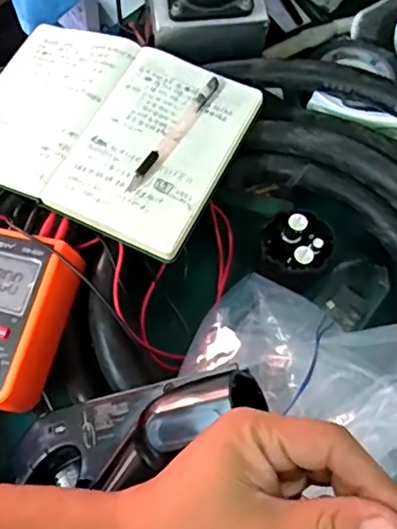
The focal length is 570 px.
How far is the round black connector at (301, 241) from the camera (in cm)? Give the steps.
Endpoints: (262, 241), (333, 241)
True size ~ 7.0 cm
Size in the image = 333 - 262 = 71 px
Depth = focal length * true size / size in the image = 570 * 7.0 / 71 = 56.2 cm
